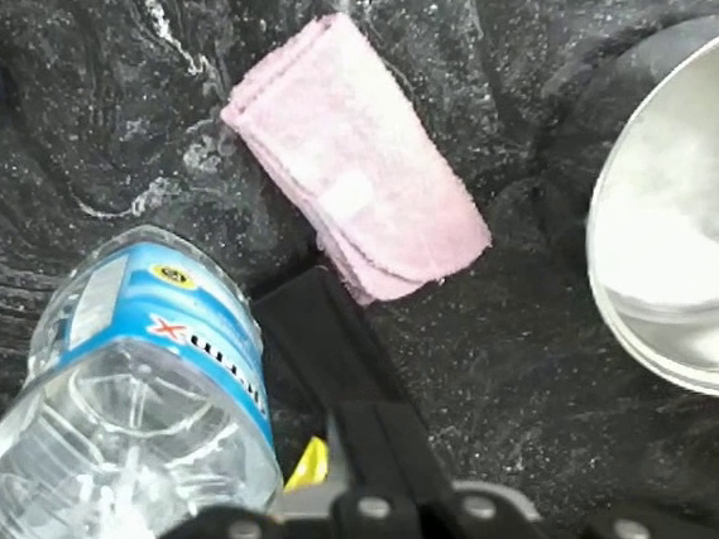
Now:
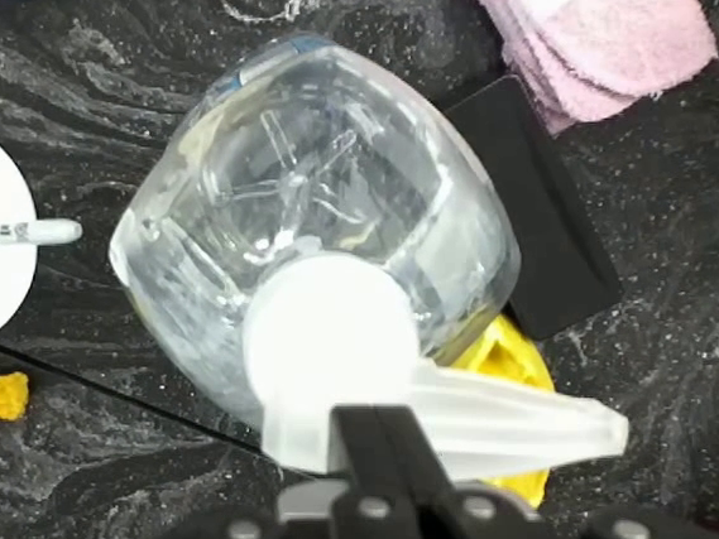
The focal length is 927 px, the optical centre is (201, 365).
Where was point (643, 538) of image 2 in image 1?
on the gripper
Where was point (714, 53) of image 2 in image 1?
[487, 242]
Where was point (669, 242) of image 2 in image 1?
[470, 382]
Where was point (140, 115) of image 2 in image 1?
[14, 293]
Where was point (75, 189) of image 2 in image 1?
out of view
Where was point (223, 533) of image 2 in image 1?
on the gripper
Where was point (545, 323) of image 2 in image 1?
hidden
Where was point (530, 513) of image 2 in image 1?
on the gripper
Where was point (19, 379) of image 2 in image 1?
out of view
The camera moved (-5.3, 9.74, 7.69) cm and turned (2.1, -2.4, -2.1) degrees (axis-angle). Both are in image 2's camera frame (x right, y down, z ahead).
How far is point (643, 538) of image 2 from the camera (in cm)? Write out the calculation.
In image 1: it moves with the camera, so can't triangulate
Estimated depth ≈ 11.8 cm
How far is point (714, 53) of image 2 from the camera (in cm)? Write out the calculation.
In image 1: (487, 242)
Lens distortion: small
Corrected for the turn = (487, 242) rotated by (-2.1, 2.4, 2.1) degrees = (533, 286)
Parallax in y = 286 − 53 = 233 px
Pixels from centre = 286 − 365 = -79 px
Depth = (focal length × move down − pixels from centre × move ahead) ÷ parallax = (927 × 9.74 − (-79) × 7.69) ÷ 233 = (9028.98 − (-607.51)) ÷ 233 = 9636.49 ÷ 233 = 41.4 cm
